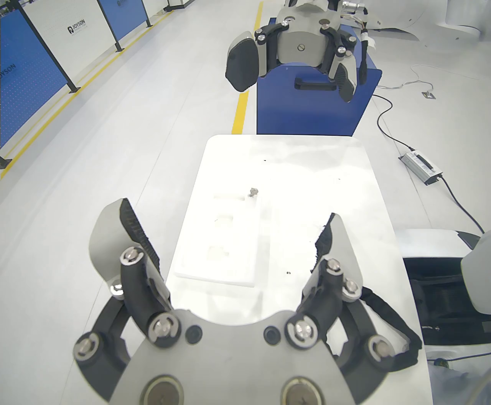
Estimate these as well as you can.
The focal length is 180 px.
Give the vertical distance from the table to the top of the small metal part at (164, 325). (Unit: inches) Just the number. 16.3
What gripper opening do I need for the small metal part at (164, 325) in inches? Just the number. 0.4
